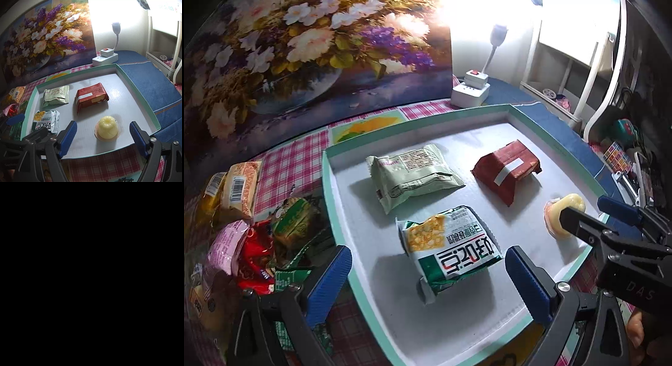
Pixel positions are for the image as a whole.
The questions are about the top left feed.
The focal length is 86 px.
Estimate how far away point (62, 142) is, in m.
0.067
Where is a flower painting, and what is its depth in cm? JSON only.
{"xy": [44, 39], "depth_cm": 24.1}
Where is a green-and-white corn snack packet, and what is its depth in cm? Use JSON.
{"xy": [46, 121], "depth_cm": 14.7}
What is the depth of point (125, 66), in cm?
31.0
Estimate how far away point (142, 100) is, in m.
0.170
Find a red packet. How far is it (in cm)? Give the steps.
Position in the image: (91, 96)
Opposite edges: (75, 103), (105, 89)
Span in the image = √((105 - 75)² + (103 - 89)²) = 33 px
Physical span ≈ 7.2 cm
Distance = focal length × physical span / span in the image = 86 × 7.2 / 33 = 18.8 cm
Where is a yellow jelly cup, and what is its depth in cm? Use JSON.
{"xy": [108, 130], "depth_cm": 12.6}
